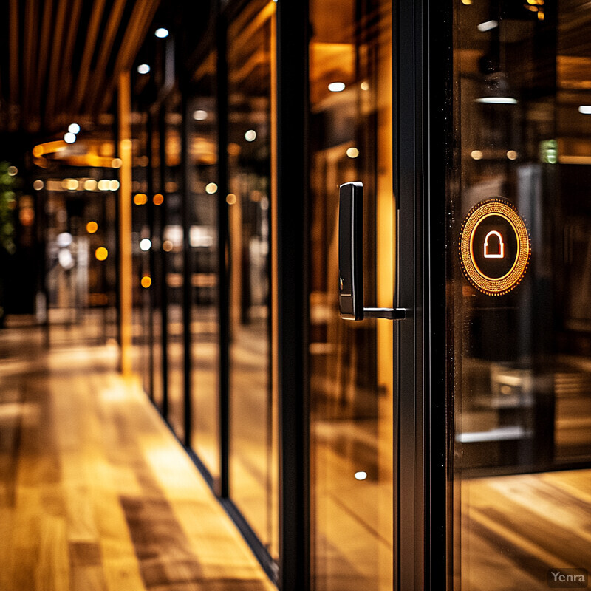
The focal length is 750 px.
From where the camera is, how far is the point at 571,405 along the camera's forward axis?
4.12ft

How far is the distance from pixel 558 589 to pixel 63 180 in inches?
467

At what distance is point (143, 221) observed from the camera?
25.1 feet

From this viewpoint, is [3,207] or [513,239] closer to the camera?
[513,239]

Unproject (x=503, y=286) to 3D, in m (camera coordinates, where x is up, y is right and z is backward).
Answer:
(0.02, 0.40, -1.43)

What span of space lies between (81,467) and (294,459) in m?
2.48

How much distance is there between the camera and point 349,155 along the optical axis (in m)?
2.26

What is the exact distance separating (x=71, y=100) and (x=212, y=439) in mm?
7046

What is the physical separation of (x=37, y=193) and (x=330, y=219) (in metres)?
13.3

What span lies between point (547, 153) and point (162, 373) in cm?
538

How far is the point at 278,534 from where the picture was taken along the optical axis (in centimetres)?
292

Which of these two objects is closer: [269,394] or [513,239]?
[513,239]

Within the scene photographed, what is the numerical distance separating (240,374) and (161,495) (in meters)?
0.98

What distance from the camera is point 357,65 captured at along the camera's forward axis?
2180 mm

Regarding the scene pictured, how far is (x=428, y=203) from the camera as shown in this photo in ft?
5.46

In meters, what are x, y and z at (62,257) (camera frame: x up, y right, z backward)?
(0.62, -3.80, -12.23)

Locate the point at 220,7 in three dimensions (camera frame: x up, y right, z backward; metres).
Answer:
(1.54, -0.40, -4.02)

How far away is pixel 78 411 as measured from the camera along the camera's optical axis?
21.6 ft

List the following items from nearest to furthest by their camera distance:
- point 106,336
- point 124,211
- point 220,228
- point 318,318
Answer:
1. point 318,318
2. point 220,228
3. point 124,211
4. point 106,336

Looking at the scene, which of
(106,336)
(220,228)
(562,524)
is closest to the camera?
(562,524)

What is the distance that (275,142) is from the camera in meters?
3.00

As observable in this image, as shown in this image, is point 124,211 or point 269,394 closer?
point 269,394

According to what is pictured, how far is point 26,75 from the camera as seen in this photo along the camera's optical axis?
8766 mm
